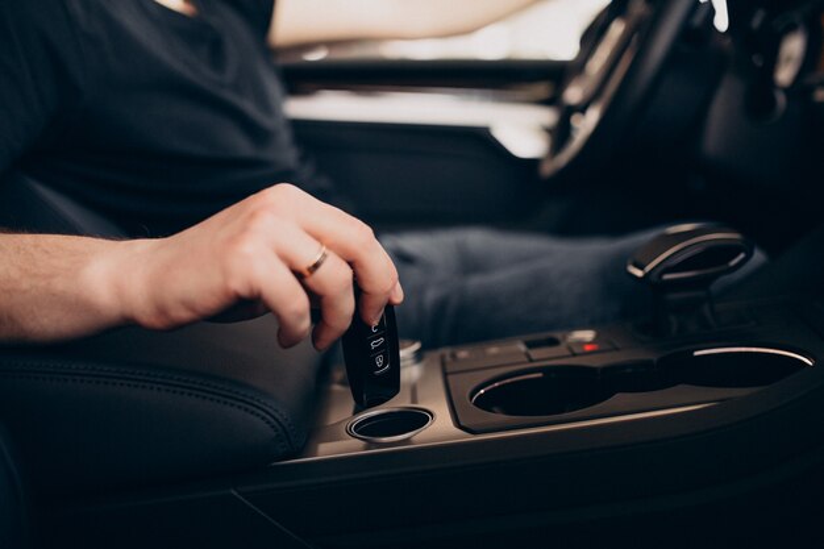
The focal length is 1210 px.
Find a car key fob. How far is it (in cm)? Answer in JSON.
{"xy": [373, 360], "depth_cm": 73.1}
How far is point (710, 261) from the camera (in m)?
0.832
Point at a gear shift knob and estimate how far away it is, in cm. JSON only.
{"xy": [687, 273], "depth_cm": 81.7}
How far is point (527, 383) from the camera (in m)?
0.809
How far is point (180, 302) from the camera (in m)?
0.648
